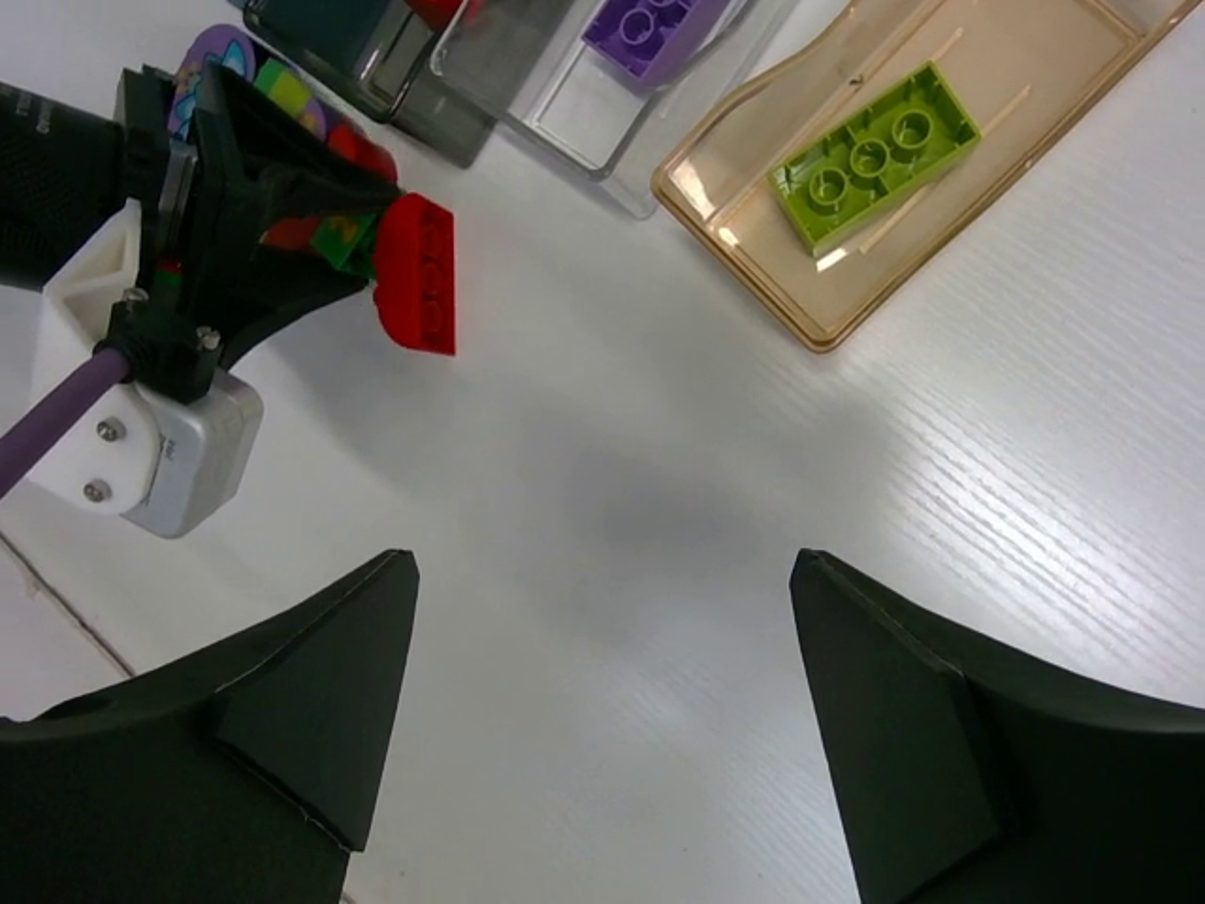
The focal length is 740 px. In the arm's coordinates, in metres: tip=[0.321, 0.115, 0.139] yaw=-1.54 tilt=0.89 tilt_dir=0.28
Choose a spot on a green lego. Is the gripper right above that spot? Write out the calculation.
Green lego: at (914, 132)
Going straight down, the gripper lands at: (720, 514)
Error right in the image ≈ 0.072 m
Error up in the image ≈ 0.135 m
Image right, in the arm's axes = (cos(yaw), sin(yaw)) = (cos(-1.54), sin(-1.54)) = (0.031, -1.000)
Image up, in the arm's axes = (-sin(yaw), cos(yaw)) = (1.000, 0.031)
Move = error right * image right + error up * image up = 0.072 * (0.031, -1.000) + 0.135 * (1.000, 0.031) = (0.137, -0.068) m
Goal = tip + move = (0.321, 0.115) + (0.137, -0.068) = (0.458, 0.047) m
Distance to move = sqrt(0.137^2 + (-0.068)^2) = 0.153 m
Lined up (within 0.02 m)? 0.153 >= 0.02, so no
